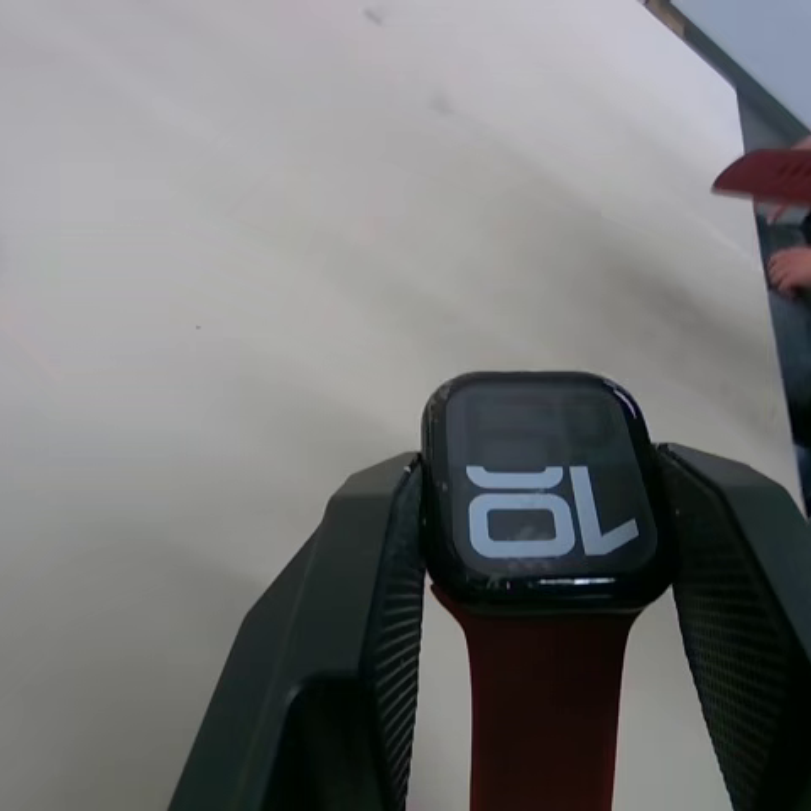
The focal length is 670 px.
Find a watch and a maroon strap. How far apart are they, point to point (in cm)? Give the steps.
Watch: at (548, 539), depth ≈ 8.7 cm
Maroon strap: at (544, 671), depth ≈ 8.6 cm
Offset in the image plane ≈ 1.7 cm
Depth offset = 8.7 − 8.6 = 0.1 cm
Straight-line distance = √(offset in the image plane² + depth offset²) = √(1.7² + 0.1²) = 1.7 cm
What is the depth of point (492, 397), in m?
0.104
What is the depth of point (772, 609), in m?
0.060
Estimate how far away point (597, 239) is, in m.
0.277
